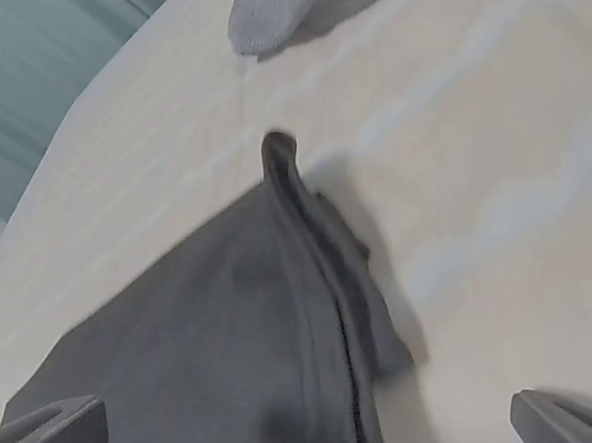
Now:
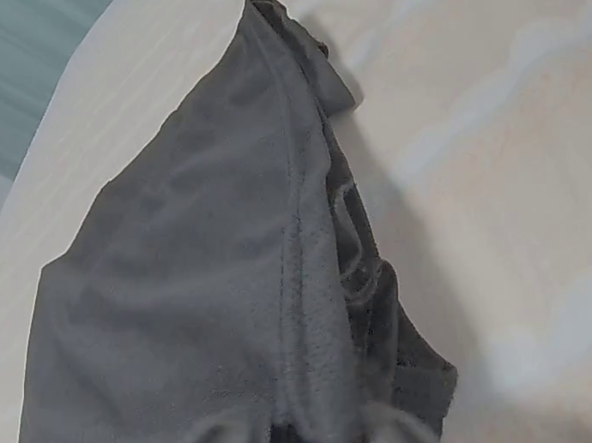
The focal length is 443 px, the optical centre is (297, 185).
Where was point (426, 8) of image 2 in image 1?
[545, 242]
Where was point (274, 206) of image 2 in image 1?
out of view
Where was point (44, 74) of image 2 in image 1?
[43, 118]
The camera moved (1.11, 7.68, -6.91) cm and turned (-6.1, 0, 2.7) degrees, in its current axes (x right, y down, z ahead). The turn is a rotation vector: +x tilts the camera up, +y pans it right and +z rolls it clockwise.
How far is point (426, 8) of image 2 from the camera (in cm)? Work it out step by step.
In image 1: (545, 242)
Lens distortion: too large to triangulate
Estimated depth ≈ 17.9 cm
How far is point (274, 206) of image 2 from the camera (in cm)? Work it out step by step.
In image 1: out of view, so can't triangulate
Estimated depth ≈ 17.5 cm
